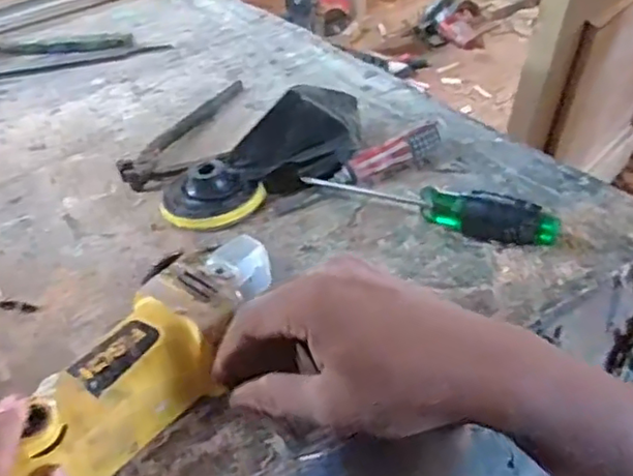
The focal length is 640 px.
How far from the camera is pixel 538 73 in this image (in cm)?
100.7

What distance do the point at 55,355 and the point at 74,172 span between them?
263mm

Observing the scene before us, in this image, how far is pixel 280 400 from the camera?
0.329m

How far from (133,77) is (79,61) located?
0.117 meters

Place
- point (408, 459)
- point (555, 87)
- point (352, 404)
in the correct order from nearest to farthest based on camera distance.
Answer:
point (352, 404) < point (408, 459) < point (555, 87)

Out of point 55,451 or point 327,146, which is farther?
point 327,146

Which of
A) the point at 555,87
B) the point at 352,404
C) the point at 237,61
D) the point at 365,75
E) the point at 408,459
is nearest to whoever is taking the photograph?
the point at 352,404

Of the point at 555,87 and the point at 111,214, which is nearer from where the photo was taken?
the point at 111,214

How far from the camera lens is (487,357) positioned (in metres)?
0.305

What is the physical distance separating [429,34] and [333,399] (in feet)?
8.582

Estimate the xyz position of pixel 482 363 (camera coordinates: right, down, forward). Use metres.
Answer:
(0.079, 0.060, 0.304)

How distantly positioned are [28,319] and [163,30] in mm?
628

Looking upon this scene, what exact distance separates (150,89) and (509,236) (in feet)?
1.717

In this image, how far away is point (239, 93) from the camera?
0.768 metres

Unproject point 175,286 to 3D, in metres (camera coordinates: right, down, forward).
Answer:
(-0.085, 0.029, 0.383)

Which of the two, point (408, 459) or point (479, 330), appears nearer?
point (479, 330)

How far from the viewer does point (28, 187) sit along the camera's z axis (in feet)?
2.123

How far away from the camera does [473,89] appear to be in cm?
245.0

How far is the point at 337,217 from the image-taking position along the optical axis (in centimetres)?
53.8

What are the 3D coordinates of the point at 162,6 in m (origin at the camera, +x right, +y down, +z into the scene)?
(-0.262, -0.394, 1.087)

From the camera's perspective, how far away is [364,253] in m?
0.490

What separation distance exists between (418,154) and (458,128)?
0.082m

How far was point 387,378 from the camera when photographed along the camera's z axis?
30.3 centimetres
